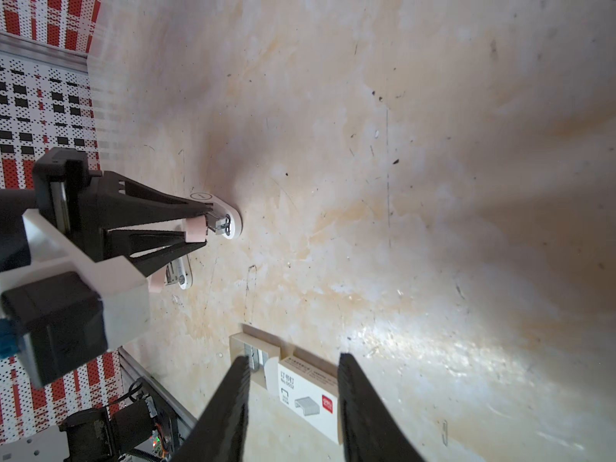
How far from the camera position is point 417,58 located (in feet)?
0.41

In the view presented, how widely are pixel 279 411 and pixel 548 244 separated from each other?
0.22 metres

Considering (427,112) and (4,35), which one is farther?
(4,35)

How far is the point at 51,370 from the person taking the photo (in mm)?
91

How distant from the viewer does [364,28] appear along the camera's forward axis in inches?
5.55

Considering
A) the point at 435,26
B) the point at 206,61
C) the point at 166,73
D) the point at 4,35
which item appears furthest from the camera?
the point at 4,35

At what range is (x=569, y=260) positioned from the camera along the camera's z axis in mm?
101

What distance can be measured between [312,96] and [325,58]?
0.02 m

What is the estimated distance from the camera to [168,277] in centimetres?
31.0

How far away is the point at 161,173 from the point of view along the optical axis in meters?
0.35

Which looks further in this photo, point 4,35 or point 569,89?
point 4,35

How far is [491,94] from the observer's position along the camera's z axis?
0.11 m

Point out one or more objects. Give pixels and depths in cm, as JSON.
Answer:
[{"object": "white bracket", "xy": [115, 288], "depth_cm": 10.5}]

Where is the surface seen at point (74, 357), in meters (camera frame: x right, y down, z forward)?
(-0.092, 0.047, 0.097)

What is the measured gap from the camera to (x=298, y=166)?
182mm

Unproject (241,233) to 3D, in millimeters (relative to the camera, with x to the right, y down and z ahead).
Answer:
(-62, 2, 237)

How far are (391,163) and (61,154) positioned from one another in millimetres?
203

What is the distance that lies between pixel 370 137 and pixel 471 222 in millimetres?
64
